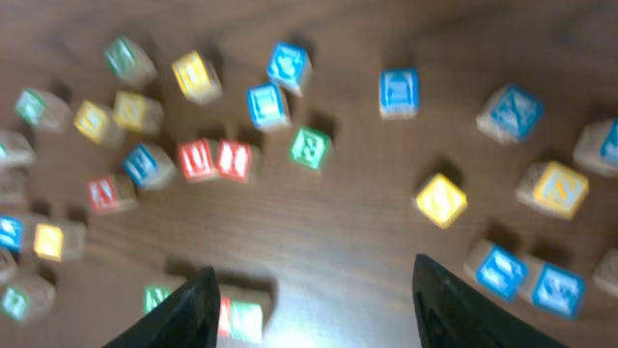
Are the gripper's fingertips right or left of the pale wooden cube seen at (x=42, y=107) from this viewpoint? right
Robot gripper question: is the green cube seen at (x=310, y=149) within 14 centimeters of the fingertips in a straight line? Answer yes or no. no
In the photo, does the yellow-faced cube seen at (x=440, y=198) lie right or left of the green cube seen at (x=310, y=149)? right
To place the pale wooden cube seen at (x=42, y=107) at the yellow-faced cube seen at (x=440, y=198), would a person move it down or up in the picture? down
